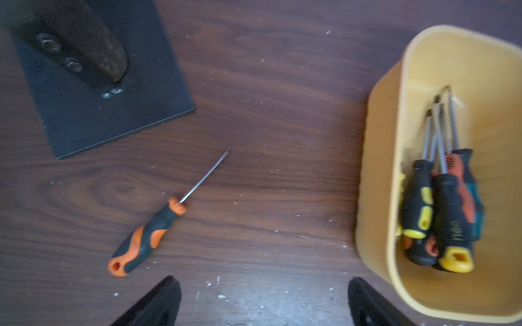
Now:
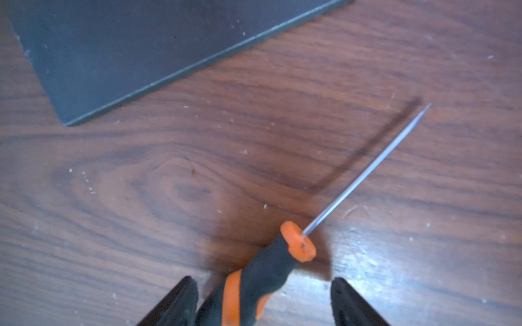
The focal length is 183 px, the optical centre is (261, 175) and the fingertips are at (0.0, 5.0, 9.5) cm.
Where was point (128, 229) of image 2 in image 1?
[82, 214]
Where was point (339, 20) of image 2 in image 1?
[190, 117]
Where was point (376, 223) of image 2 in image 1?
[217, 196]
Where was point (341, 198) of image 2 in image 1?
[199, 185]
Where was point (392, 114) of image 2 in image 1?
[216, 149]
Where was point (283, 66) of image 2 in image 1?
[168, 132]
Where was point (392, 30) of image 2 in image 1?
[210, 121]
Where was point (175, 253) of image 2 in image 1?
[111, 226]
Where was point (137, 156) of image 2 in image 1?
[95, 172]
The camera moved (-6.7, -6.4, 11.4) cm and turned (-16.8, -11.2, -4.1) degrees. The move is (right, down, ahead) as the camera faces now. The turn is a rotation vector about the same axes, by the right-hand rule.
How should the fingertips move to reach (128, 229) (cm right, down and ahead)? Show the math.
Match in image 1: (82, 214)
Lens distortion: small
Corrected for the turn = (82, 214) rotated by (16.8, 11.2, 4.1) degrees = (142, 148)
Disparity in y = 148 − 229 = -81 px
Pixels from centre = 148 − 175 = -27 px
Depth = (focal length × move down − pixels from centre × move ahead) ÷ disparity = (183 × (-6.4) − (-27) × 11.4) ÷ (-81) = (-1171.2 − (-307.8)) ÷ (-81) = -863.4 ÷ (-81) = 10.7 cm
Right of the camera ≈ -7.8 cm
Down from the camera ≈ 2.9 cm
Offset = (right, down, depth) − fingertips = (-7.8, 2.9, 10.7) − (0.0, 5.0, 9.5) = (-7.8, -2.1, 1.2) cm
Would the fingertips close on that exact spot? no
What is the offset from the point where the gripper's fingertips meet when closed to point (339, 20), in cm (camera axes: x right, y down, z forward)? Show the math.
Match in image 1: (190, 117)
Lens distortion: small
Corrected for the turn = (190, 117) rotated by (16.8, 11.2, 4.1) degrees = (228, 51)
Disparity in x = 228 − 339 = -111 px
Pixels from centre = 228 − 261 = -33 px
Depth = (focal length × move right − pixels from centre × move ahead) ÷ disparity = (183 × (-6.7) − (-33) × 11.4) ÷ (-111) = (-1226.1 − (-376.2)) ÷ (-111) = -849.9 ÷ (-111) = 7.7 cm
Right of the camera ≈ 3.3 cm
Down from the camera ≈ -6.1 cm
Offset = (right, down, depth) − fingertips = (3.3, -6.1, 7.7) − (0.0, 5.0, 9.5) = (3.3, -11.1, -1.8) cm
Would the fingertips close on that exact spot? no
